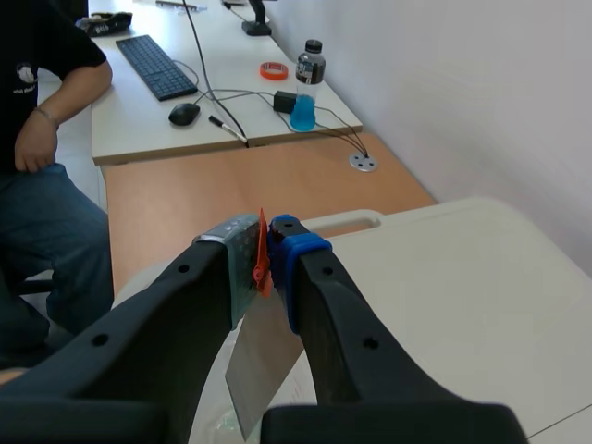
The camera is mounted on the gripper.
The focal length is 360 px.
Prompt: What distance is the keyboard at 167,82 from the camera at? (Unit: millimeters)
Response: about 1013 mm

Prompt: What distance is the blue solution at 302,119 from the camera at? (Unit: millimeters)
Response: about 948 mm

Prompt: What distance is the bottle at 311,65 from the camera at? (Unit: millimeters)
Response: about 831 mm

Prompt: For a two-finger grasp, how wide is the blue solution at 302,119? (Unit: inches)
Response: about 2.4 in

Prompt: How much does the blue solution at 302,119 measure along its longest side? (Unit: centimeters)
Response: about 9.1 cm

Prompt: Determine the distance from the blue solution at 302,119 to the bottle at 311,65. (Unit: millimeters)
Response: about 152 mm

